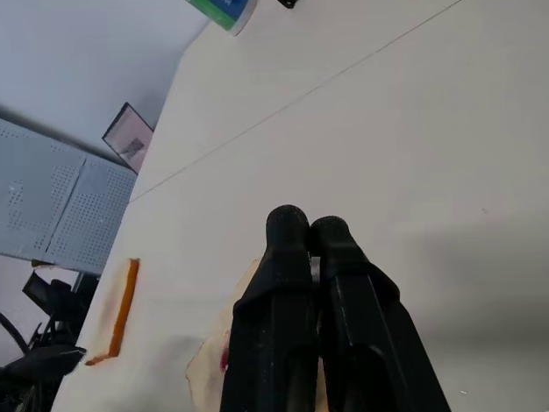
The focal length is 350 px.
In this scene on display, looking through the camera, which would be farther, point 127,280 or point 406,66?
point 127,280

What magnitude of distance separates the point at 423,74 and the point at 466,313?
0.427ft

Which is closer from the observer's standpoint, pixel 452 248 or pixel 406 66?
pixel 452 248

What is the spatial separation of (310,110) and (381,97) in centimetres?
7.0

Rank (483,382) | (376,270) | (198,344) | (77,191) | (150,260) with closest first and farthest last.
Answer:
(376,270) → (483,382) → (198,344) → (150,260) → (77,191)

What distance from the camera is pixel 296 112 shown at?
28.6 cm

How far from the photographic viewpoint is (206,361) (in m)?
0.231

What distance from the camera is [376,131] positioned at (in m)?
0.205

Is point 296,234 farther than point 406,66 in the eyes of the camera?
No

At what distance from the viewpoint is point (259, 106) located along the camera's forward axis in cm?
35.2

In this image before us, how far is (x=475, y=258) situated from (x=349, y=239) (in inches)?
3.08

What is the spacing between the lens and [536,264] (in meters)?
0.119

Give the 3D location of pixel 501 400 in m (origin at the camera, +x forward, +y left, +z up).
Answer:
(0.112, -0.073, -0.063)

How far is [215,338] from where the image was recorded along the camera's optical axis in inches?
9.30

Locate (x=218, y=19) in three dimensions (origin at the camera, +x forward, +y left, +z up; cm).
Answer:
(49.4, 8.0, 26.6)

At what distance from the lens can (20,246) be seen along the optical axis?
1.300m

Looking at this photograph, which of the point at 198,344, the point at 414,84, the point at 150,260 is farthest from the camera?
the point at 150,260

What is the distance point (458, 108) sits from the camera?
167 millimetres

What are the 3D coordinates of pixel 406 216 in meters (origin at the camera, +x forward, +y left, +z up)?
(0.166, -0.063, -0.005)

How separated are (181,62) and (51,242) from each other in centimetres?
99.2

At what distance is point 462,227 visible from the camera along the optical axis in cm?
14.3

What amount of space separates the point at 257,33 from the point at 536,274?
41.8 centimetres

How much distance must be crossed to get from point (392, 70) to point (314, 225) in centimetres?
16.0
